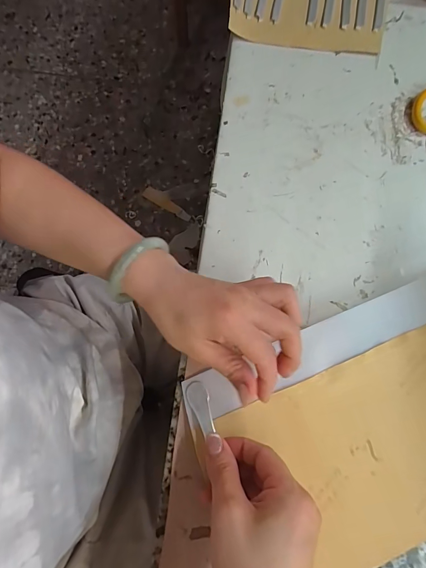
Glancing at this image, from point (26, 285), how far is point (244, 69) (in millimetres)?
397

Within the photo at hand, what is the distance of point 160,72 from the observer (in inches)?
53.87

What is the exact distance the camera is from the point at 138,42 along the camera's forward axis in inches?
51.03

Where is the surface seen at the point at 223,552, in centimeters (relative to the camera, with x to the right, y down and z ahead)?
(0.6, 16.1, 21.2)

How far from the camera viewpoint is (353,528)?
28.4 cm

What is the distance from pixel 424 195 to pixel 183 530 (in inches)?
16.10

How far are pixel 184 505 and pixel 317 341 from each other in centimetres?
17.7

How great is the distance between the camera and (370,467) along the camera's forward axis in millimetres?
294

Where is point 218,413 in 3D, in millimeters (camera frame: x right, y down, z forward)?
(5, 112, 301)

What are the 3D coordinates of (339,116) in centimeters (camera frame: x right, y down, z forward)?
(15.5, -20.4, 39.7)

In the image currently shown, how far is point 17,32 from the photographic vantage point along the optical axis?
4.506ft

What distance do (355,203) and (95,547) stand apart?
1.543ft

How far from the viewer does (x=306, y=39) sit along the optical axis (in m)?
0.425

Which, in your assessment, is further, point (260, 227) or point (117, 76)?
point (117, 76)

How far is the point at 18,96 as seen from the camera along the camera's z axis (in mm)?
1245

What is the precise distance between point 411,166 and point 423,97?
0.304 ft

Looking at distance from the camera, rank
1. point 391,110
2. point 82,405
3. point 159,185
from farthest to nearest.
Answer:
point 159,185 → point 391,110 → point 82,405

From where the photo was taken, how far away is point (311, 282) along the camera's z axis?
0.356 metres

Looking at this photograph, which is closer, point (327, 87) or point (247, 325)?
point (247, 325)

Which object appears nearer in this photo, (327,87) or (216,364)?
(216,364)

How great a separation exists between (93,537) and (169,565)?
134 mm

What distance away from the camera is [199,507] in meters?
0.288

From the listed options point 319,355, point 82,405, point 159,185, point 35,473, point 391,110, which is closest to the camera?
point 35,473
